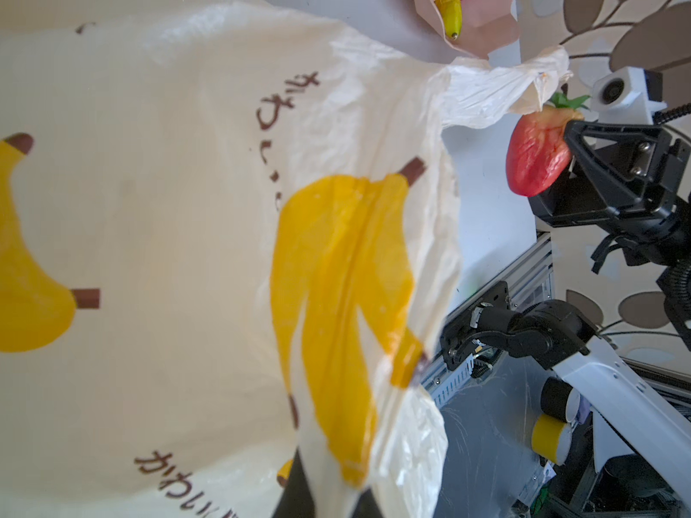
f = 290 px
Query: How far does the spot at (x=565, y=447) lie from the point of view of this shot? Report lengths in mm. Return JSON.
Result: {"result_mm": 692}
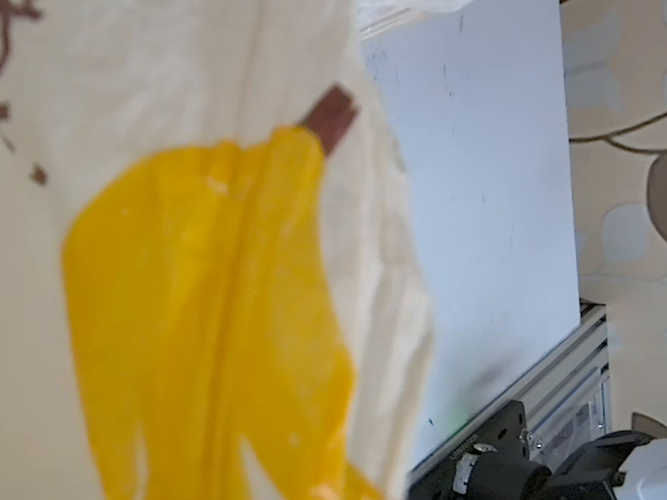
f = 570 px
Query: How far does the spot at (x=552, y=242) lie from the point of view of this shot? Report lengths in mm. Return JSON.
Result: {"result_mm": 638}
